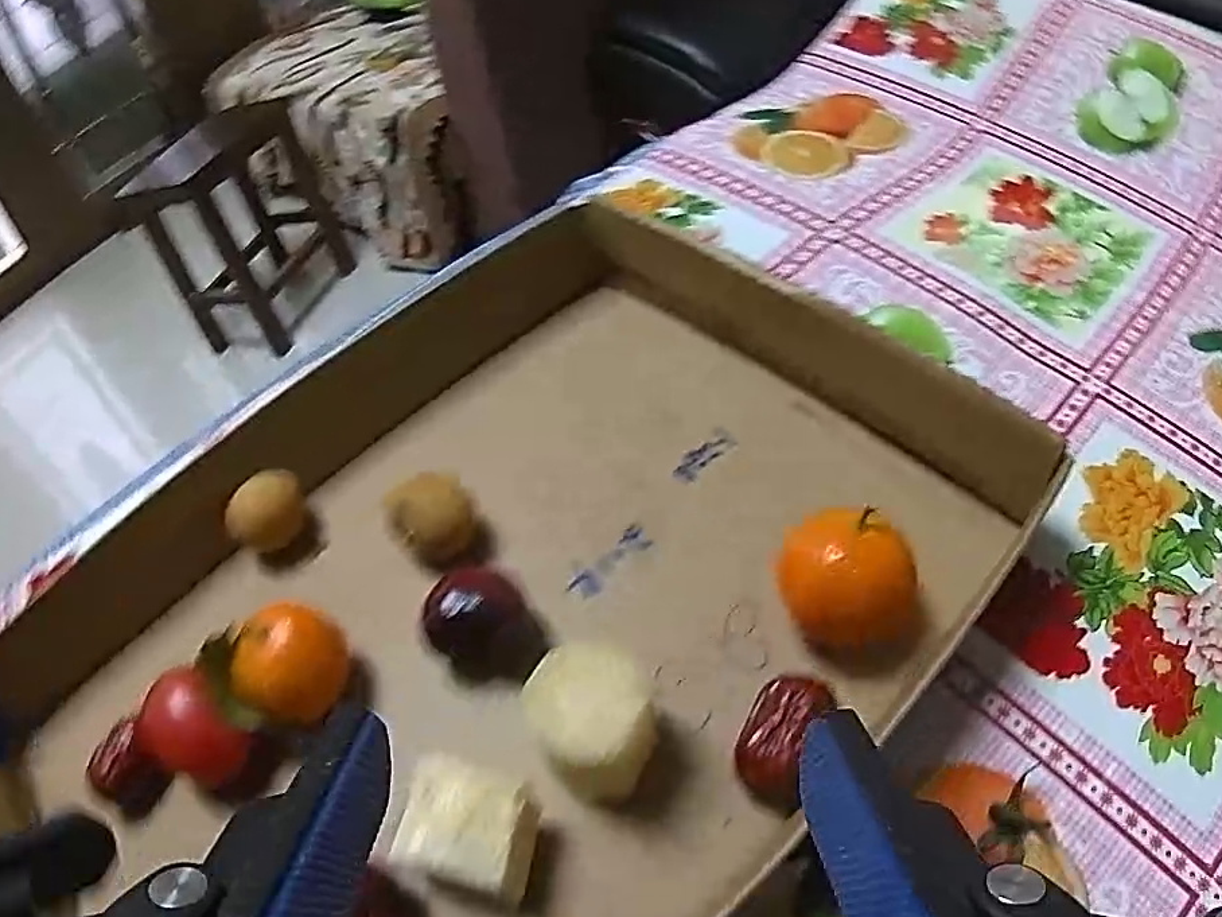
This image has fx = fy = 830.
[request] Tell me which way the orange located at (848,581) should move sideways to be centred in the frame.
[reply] left
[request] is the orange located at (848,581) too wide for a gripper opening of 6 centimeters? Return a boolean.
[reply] false
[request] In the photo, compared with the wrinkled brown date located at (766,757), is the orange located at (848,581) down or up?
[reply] up
